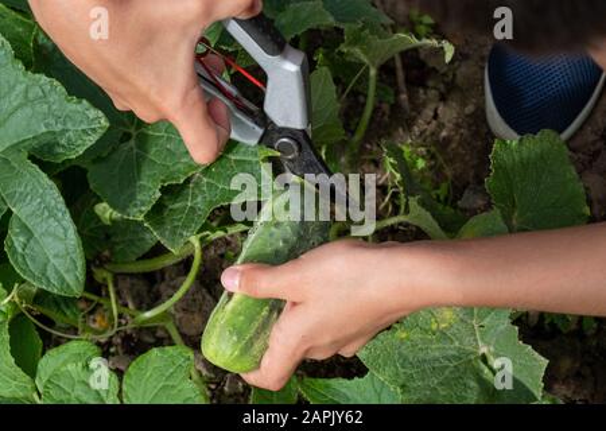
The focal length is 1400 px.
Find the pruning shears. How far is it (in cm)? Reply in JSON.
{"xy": [279, 97], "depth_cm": 90.5}
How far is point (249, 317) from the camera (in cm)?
94.6
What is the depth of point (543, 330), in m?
1.166
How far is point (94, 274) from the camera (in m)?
1.143
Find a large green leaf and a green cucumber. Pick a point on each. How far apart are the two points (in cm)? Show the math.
Large green leaf: pixel (455, 357), depth ~ 99.4 cm
Green cucumber: pixel (252, 314), depth ~ 94.6 cm
Difference across the image ~ 14.7 cm
Depth difference = 99.4 - 94.6 = 4.8 cm
Straight-line distance = sqrt(difference across the image**2 + depth difference**2) = sqrt(14.7**2 + 4.8**2) = 15.5 cm
